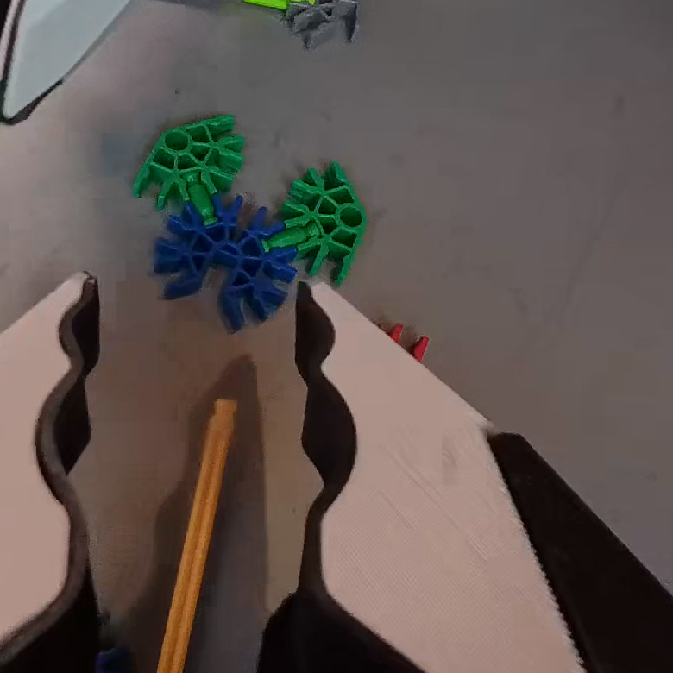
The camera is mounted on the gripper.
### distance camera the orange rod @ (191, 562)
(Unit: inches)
About 6.0 in

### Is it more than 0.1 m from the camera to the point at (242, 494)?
Yep

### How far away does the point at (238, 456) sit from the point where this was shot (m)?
About 0.171 m

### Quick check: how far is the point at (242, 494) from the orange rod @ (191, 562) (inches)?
About 0.9 in

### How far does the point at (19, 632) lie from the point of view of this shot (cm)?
About 6.2 cm

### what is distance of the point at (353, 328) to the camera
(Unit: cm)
About 12.0 cm

